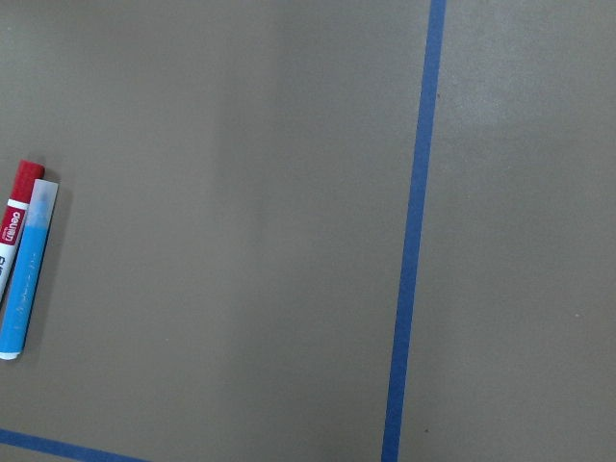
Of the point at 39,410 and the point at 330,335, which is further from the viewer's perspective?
the point at 39,410

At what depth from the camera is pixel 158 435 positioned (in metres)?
0.307

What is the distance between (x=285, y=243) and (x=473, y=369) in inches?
5.69

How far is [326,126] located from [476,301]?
0.153 m

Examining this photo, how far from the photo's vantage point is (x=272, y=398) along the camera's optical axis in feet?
0.972

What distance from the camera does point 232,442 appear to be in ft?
0.977

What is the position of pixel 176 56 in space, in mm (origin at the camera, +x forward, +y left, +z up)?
(334, 99, 130)

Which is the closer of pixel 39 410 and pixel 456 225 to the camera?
pixel 456 225

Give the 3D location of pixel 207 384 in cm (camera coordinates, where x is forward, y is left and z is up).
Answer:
(30.5, 6.9, -10.7)

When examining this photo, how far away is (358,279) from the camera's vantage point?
29.5 cm

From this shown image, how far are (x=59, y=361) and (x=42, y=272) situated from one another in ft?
0.221

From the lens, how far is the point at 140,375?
12.34 inches

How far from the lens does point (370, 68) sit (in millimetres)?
308

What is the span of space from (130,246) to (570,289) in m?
0.297

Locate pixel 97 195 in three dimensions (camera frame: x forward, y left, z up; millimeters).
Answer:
(334, 158, 25)

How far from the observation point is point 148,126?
1.090 ft

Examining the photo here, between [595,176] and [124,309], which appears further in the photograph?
[124,309]

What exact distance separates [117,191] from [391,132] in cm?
20.4

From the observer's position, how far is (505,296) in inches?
10.97

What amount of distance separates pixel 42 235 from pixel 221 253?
138 millimetres

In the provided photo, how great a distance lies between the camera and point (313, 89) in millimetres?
313
